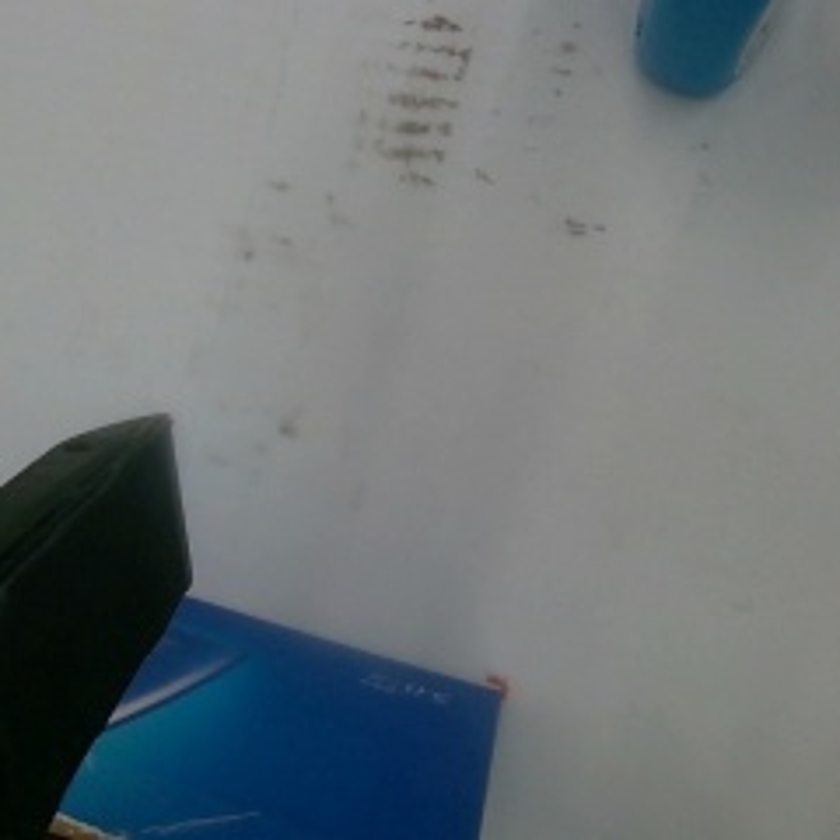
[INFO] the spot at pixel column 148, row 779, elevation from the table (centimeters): 13.7
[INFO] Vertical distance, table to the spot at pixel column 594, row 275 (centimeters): 0.0
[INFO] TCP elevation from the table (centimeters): 19.6
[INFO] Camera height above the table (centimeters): 31.0
